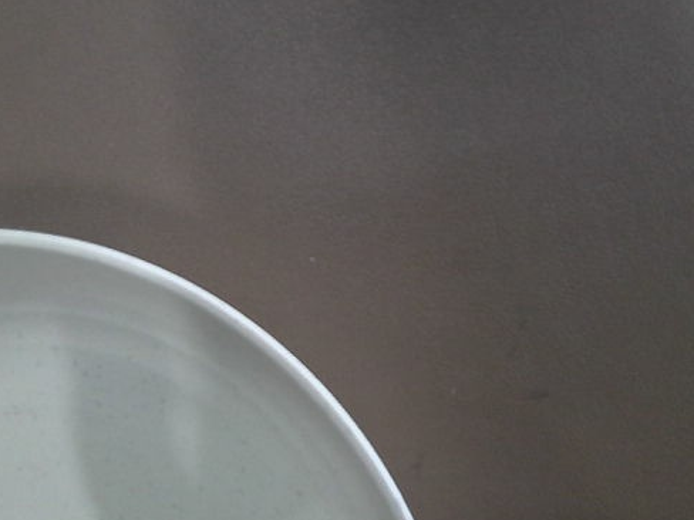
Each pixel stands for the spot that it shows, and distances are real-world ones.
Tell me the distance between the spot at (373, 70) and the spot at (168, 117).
Somewhere around 5.1 cm.
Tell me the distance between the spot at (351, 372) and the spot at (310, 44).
Somewhere around 7.9 cm.
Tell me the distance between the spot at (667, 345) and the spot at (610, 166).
Somewhere around 4.3 cm.
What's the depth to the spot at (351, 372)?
15.9 cm, roughly.
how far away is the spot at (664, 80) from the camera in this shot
Approximately 14.9 cm.
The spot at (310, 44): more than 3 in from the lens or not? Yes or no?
Yes.
